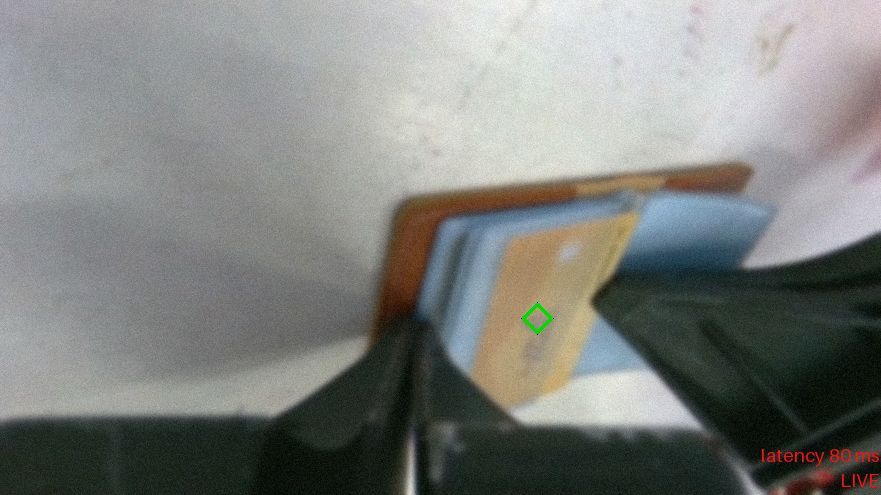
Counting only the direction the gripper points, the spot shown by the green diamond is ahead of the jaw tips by 0.013 m.
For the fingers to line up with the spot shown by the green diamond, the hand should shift 0.041 m right.
